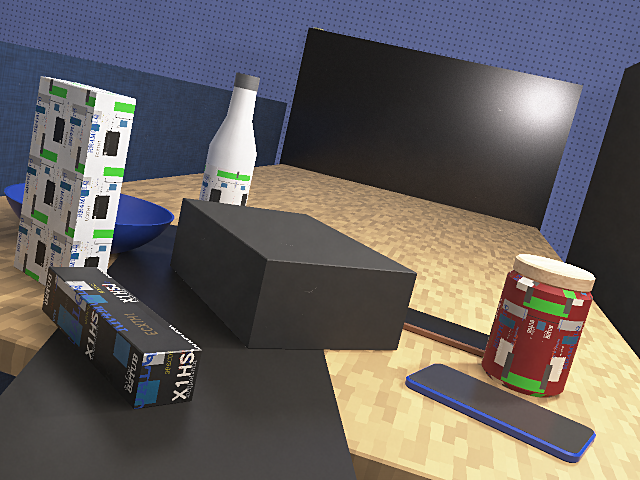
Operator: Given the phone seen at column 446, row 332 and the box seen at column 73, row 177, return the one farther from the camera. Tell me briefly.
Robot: The phone.
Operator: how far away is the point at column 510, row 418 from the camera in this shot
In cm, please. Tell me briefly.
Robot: About 53.9 cm from the camera.
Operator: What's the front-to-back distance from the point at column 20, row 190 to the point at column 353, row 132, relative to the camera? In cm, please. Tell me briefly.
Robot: 144.8 cm more distance.
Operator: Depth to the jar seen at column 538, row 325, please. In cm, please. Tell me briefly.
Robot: I'd estimate 60.8 cm.
